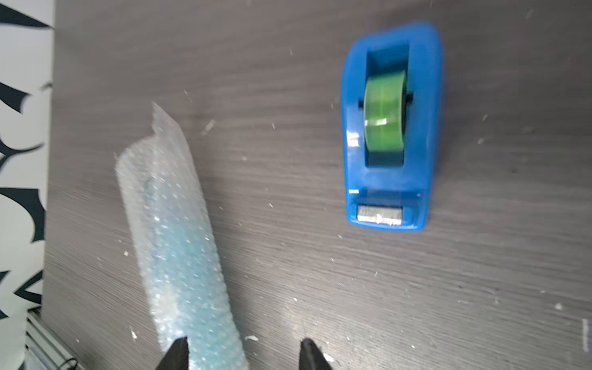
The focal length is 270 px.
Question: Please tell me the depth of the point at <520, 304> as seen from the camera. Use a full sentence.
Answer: The point at <520, 304> has a depth from the camera of 19.0cm.

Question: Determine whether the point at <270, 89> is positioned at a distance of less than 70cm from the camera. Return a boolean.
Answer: true

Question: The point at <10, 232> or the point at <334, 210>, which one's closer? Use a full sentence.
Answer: Between the point at <10, 232> and the point at <334, 210>, the nearer to the camera turns out to be the point at <334, 210>.

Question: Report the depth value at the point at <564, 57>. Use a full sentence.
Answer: Along the camera's viewing axis, the point at <564, 57> is 18.8cm out.

